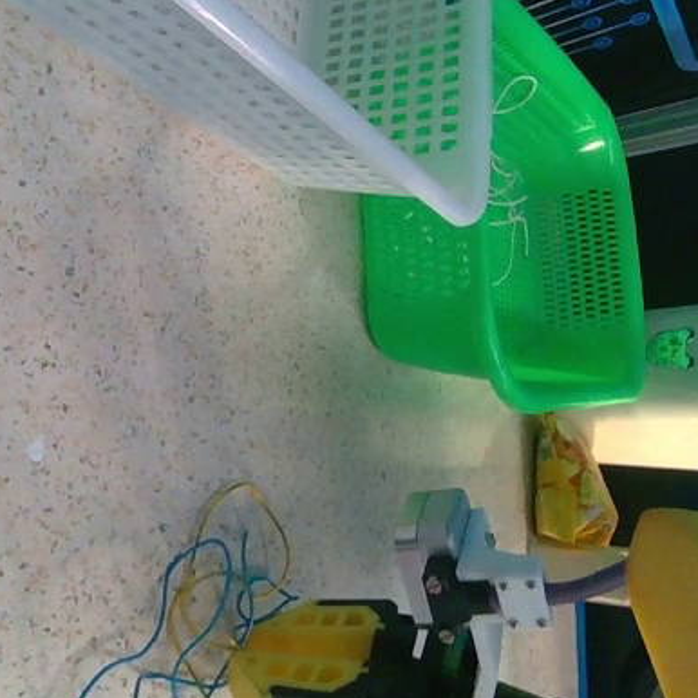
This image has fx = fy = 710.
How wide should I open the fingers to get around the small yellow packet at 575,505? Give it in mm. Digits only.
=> 55
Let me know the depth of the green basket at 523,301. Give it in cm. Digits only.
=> 66.5
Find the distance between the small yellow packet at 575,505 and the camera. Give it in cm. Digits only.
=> 59.7
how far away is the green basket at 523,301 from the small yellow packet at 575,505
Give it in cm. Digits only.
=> 18.7
